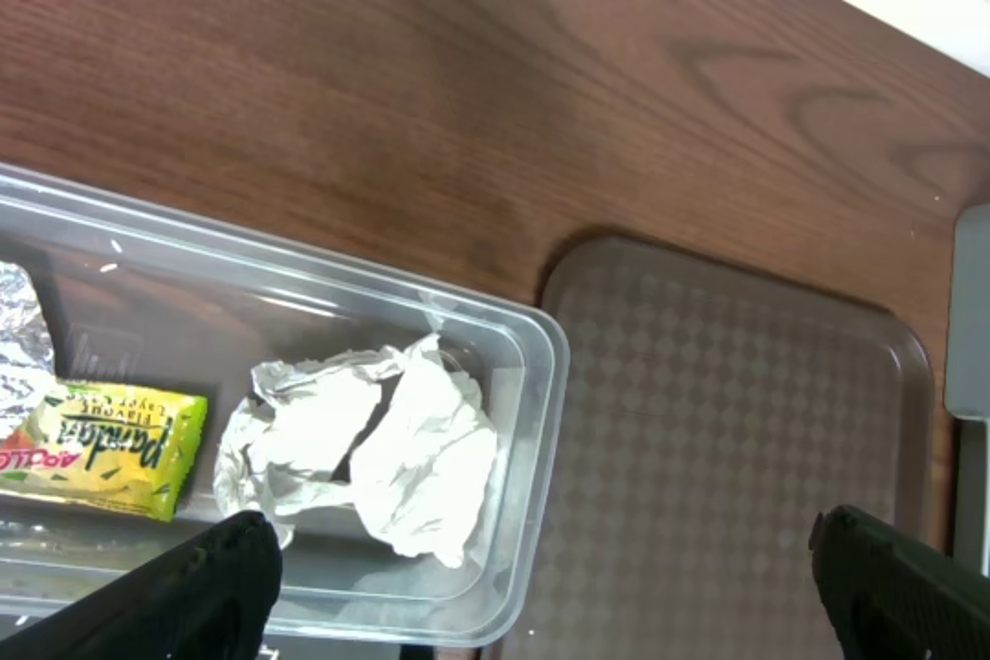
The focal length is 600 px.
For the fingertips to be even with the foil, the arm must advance 0.150 meters.
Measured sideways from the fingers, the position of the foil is 0.228 meters to the left.
